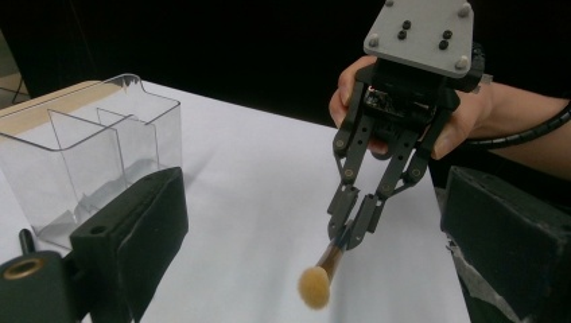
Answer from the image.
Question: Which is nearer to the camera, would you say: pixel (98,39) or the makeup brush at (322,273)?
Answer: the makeup brush at (322,273)

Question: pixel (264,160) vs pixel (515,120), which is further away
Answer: pixel (264,160)

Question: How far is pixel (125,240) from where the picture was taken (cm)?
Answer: 6.2 cm

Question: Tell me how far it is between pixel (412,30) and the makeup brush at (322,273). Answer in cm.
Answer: 13.2 cm

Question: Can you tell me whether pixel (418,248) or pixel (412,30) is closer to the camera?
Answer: pixel (412,30)

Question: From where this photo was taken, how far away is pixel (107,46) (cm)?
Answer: 111.4 cm

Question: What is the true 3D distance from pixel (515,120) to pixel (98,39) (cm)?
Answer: 132.8 cm

